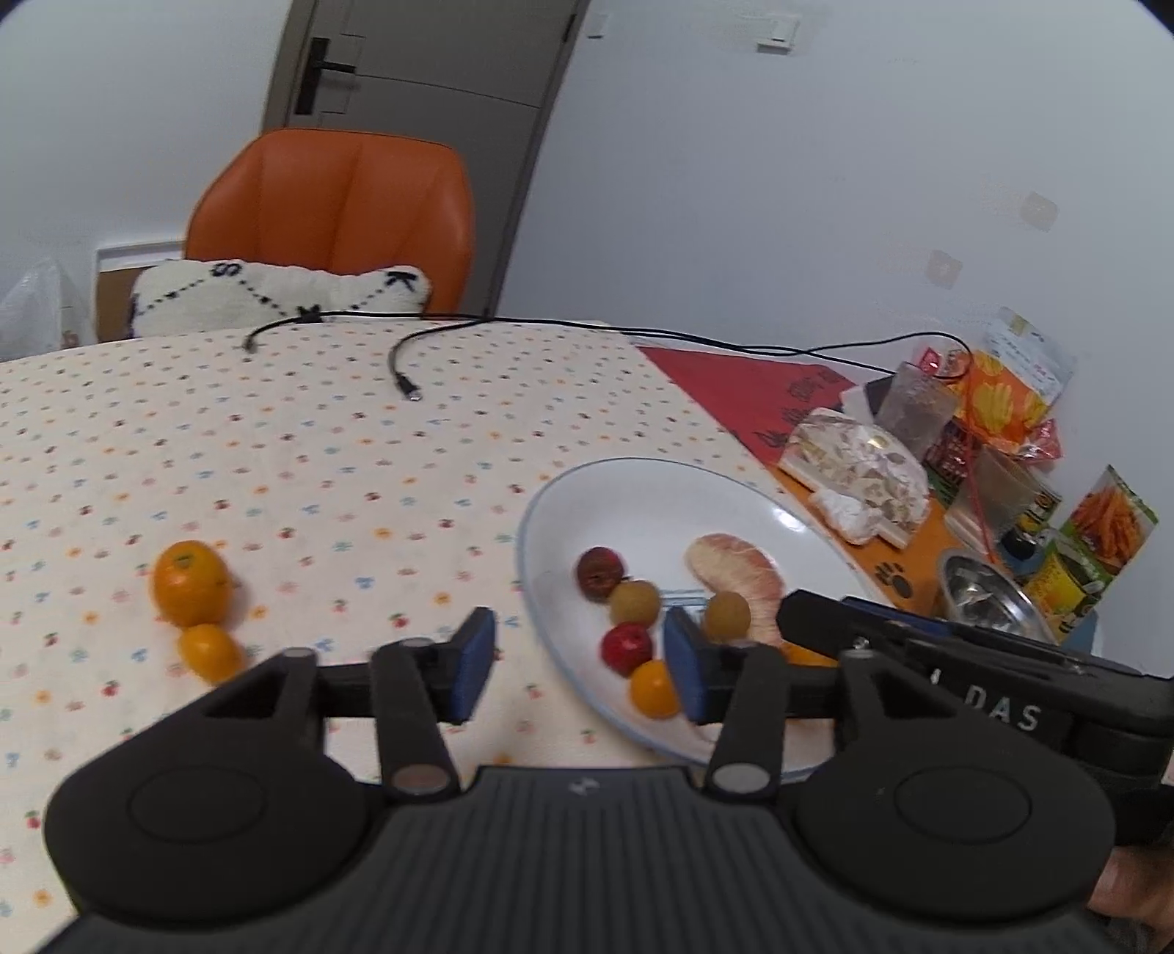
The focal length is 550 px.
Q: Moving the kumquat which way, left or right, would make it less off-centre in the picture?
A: Right
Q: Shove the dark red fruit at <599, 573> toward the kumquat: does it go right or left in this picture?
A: Left
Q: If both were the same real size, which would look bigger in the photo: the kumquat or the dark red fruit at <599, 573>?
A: The kumquat
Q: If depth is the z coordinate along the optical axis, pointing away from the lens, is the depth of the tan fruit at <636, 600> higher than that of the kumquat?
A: Yes
